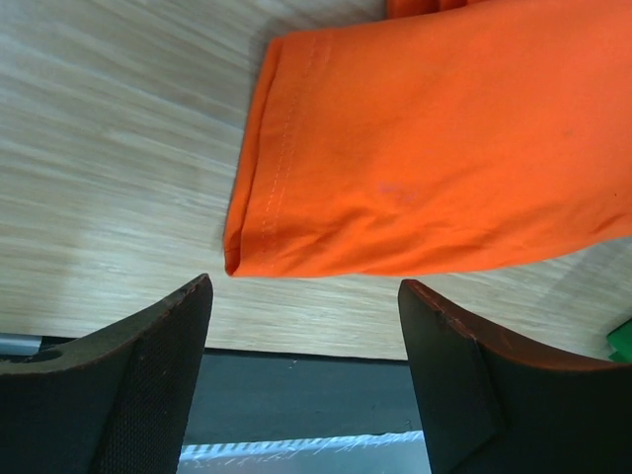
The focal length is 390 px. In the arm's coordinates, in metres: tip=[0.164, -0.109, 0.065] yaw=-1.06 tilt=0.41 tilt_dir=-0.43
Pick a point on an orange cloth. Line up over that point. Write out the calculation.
Orange cloth: at (455, 140)
Spot straight below the gripper: (271, 211)
Offset right in the picture ~ 0.098 m
Offset up in the picture ~ 0.025 m
Picture right, in the arm's axes = (cos(yaw), sin(yaw)) = (cos(-1.06), sin(-1.06)) = (0.489, -0.872)
Picture up, in the arm's axes = (-sin(yaw), cos(yaw)) = (0.872, 0.489)
Move = offset right * picture right + offset up * picture up = 0.098 * (0.489, -0.872) + 0.025 * (0.872, 0.489) = (0.070, -0.073) m
Goal = tip + move = (0.164, -0.109) + (0.070, -0.073) = (0.234, -0.182) m
Distance to move = sqrt(0.070**2 + (-0.073)**2) = 0.101 m
Lined up to begin with (within 0.02 m)? 0.101 >= 0.02, so no
